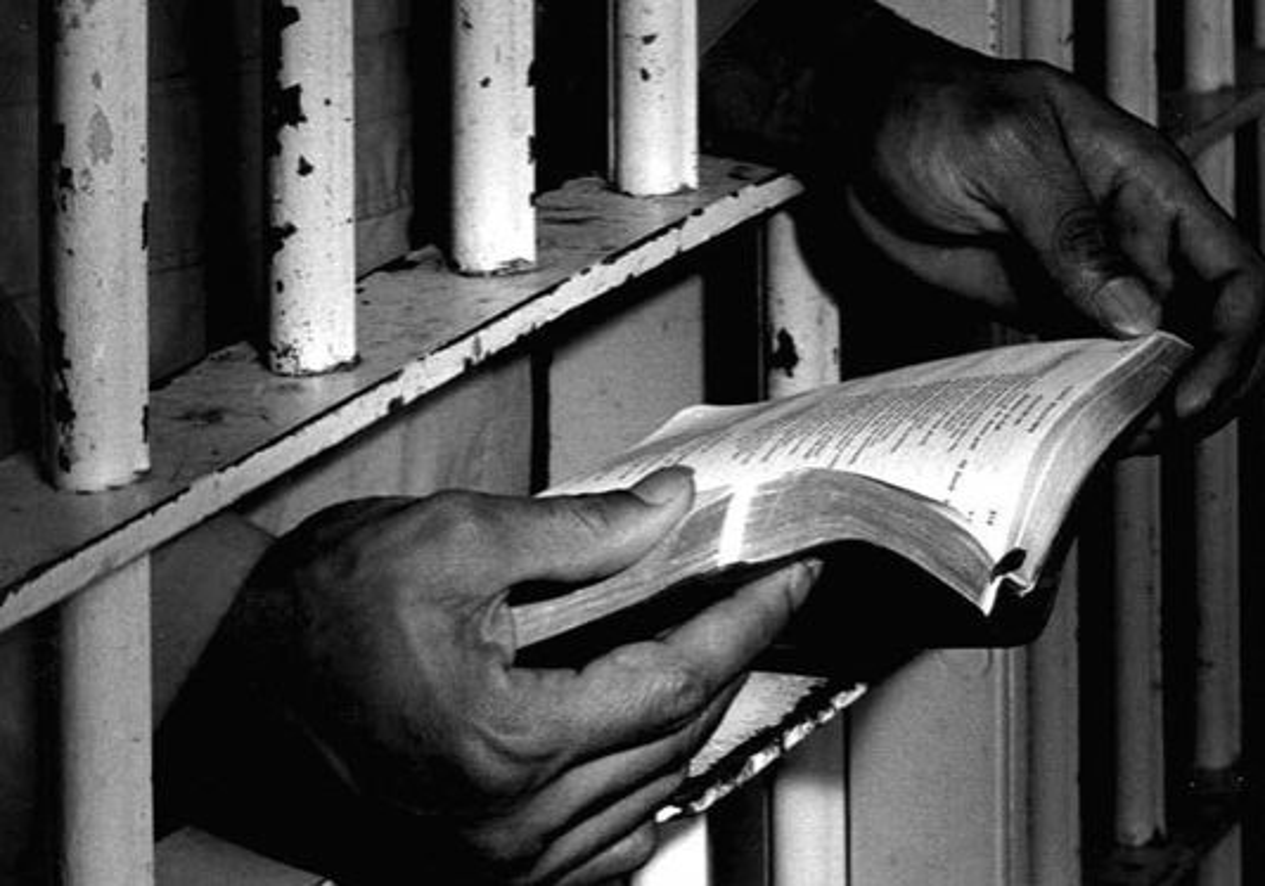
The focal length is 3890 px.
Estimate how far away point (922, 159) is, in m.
1.54
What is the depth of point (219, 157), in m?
1.33
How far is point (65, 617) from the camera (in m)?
1.14
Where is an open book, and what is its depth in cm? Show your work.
Pixel: (884, 470)
Endpoints: (515, 607), (1188, 351)
Size in pixels = √((1188 - 515)² + (607 - 351)²) = 720 px
Real size ≈ 24.0 cm
Depth = focal length × real size / size in pixels = 3890 × 24.0 / 720 = 129.7 cm
